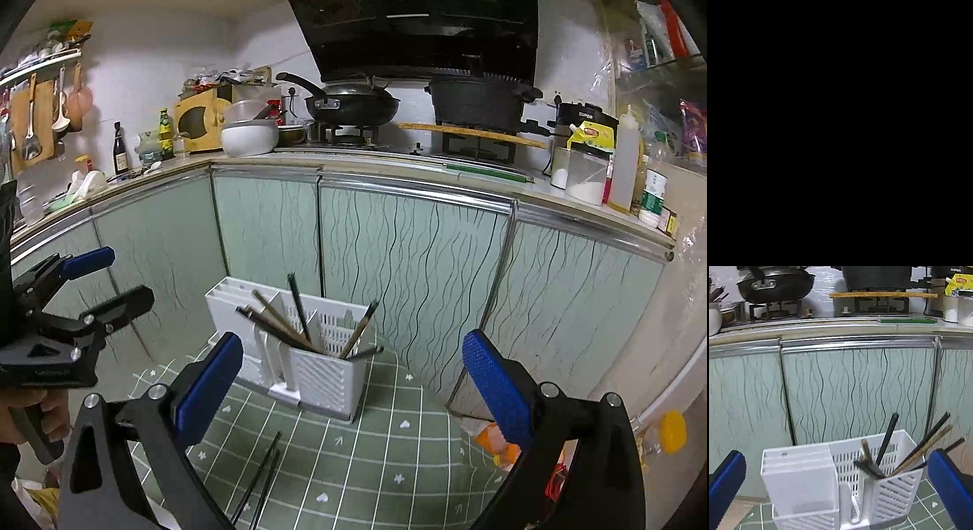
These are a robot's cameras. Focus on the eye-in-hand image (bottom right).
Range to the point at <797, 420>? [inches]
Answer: 26.7in.
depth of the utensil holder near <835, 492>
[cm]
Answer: 29.8cm.
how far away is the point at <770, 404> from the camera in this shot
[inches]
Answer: 25.7in.
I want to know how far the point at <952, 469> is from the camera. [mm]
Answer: 88mm.
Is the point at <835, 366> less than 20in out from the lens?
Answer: No.
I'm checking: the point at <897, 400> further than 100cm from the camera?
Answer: No.
